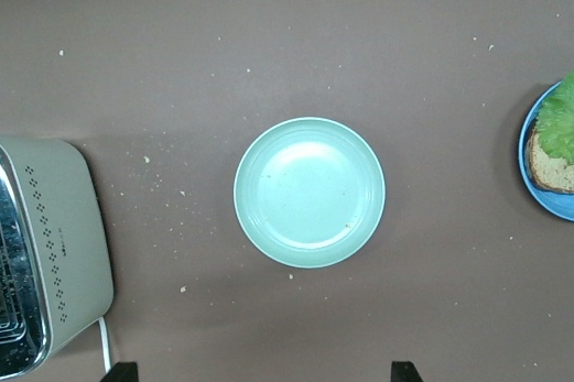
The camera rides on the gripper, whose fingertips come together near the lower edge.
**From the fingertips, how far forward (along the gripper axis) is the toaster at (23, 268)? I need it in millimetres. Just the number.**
243

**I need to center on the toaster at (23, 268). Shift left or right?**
left

